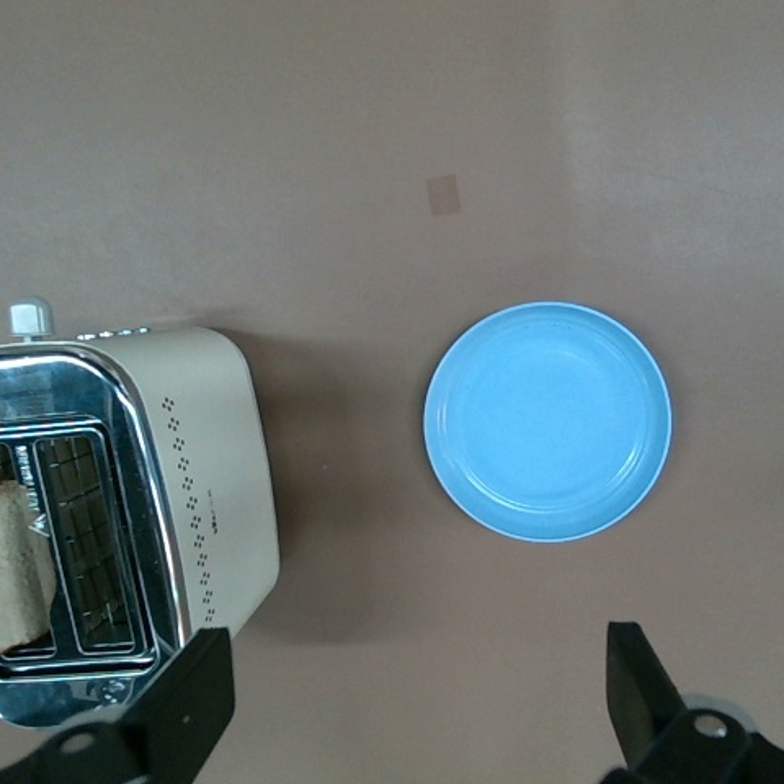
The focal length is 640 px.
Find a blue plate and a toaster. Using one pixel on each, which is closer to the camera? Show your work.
Blue plate: at (547, 417), depth ≈ 52.6 cm
Toaster: at (126, 432), depth ≈ 36.8 cm
Comparison: 36.8 < 52.6
Answer: toaster
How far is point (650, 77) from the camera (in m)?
0.482
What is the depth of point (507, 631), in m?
0.570
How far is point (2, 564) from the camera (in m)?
0.380
